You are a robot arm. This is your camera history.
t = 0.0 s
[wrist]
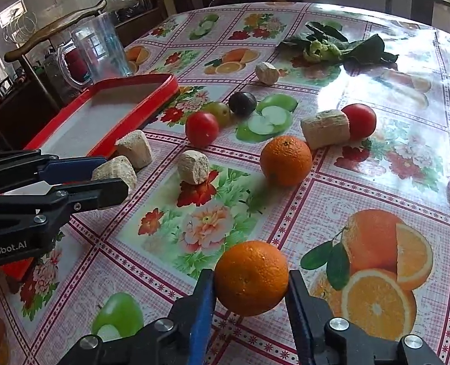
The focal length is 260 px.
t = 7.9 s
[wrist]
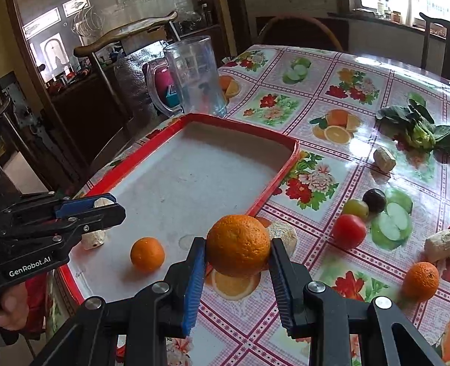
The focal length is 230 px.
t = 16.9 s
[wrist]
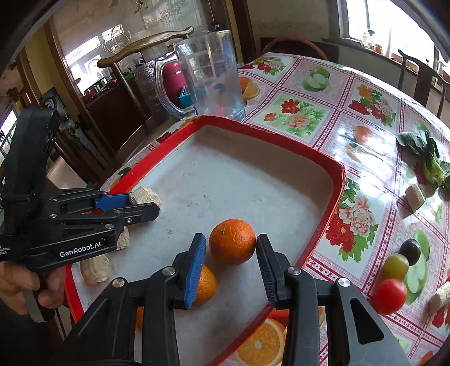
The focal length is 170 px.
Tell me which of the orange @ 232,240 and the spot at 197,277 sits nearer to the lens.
The spot at 197,277
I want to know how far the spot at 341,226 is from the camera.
13.6 cm
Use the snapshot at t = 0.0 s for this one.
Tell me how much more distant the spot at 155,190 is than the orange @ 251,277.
11.3 cm
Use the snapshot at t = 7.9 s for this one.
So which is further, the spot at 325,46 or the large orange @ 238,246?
The spot at 325,46
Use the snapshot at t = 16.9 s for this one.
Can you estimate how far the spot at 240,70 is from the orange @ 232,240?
35.0 cm
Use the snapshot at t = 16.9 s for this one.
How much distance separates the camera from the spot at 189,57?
16.6 cm
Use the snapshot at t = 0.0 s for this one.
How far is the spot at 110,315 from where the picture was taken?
14.2 cm
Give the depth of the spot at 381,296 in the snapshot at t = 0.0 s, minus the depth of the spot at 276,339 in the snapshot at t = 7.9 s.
-3.6 cm
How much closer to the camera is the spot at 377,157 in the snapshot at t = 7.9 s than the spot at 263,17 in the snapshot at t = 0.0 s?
17.4 cm
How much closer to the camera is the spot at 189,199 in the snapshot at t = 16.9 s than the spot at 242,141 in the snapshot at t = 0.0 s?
4.5 cm
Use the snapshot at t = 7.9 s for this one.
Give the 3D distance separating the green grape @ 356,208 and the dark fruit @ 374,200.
2.7 cm
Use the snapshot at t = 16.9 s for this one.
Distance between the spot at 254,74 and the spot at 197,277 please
35.7 cm
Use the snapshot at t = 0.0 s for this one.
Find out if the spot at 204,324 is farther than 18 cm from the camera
No
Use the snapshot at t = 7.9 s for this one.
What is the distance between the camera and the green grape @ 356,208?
19.4 cm
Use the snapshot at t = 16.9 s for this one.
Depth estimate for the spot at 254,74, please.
28.7 cm
